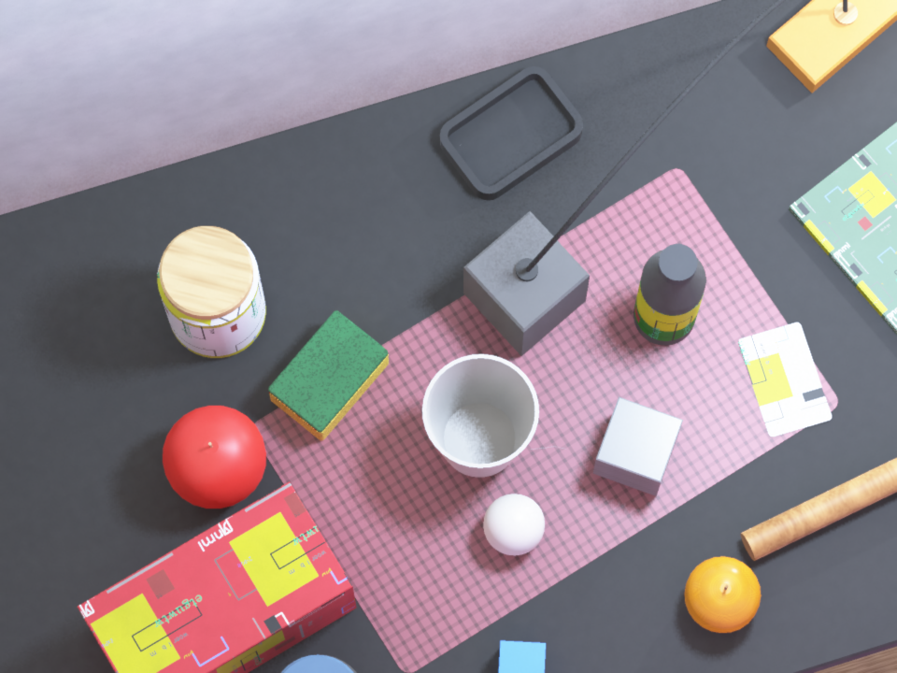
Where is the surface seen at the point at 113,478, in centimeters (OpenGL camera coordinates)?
(-27.3, -11.5, -254.7)

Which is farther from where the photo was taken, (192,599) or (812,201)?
(812,201)

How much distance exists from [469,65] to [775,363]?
60.1 cm

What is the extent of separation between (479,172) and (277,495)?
1.145 feet

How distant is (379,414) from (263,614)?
8.84 inches

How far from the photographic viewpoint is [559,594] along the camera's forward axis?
2.523 m

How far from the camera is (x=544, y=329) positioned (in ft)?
8.362

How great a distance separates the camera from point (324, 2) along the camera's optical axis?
2756 mm

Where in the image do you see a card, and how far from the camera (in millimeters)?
(785, 379), 2567 millimeters

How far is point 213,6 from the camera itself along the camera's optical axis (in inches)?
105.65

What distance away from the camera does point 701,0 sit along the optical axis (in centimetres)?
306.5

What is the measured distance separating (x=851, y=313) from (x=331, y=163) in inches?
17.73

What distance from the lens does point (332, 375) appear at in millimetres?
2530

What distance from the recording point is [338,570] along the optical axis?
242.8 cm

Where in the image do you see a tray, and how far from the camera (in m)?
(511, 133), 2.619 m

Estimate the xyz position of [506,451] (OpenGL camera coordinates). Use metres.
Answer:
(0.048, -0.093, -2.548)

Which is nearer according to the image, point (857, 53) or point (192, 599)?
point (192, 599)

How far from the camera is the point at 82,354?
2.573 metres
